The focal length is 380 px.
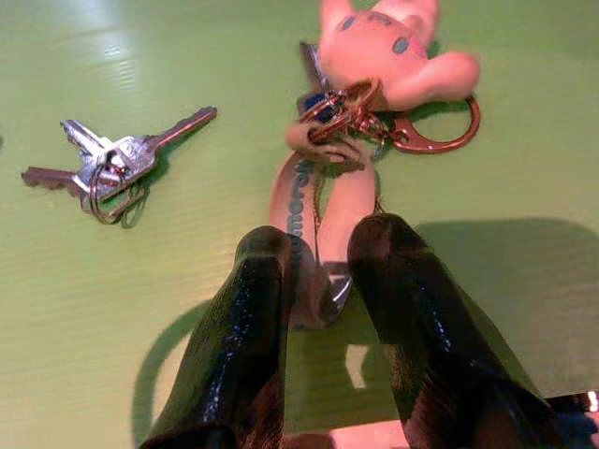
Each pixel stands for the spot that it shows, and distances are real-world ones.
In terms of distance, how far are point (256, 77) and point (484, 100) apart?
8.6 cm

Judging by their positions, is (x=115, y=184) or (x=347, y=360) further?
(x=115, y=184)

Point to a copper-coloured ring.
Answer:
[435,130]

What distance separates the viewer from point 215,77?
0.15 m

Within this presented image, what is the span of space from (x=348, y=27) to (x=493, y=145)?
0.204 feet

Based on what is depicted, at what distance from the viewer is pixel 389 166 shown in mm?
127

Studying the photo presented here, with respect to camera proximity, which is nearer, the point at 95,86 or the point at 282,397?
the point at 282,397

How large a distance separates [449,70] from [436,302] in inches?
3.16

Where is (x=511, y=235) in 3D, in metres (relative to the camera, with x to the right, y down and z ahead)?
(0.065, 0.004, 0.115)

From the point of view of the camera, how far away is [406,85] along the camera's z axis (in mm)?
116

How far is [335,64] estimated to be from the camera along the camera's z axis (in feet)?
0.40

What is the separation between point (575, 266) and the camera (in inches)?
4.30

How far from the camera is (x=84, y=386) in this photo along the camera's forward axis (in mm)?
111

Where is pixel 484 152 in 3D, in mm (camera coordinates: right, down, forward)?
(62, -24, 126)

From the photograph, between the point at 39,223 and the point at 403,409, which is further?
the point at 39,223

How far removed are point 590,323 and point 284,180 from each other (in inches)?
3.88

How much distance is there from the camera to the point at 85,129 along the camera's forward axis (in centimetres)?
14.5

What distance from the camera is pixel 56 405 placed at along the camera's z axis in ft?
0.36
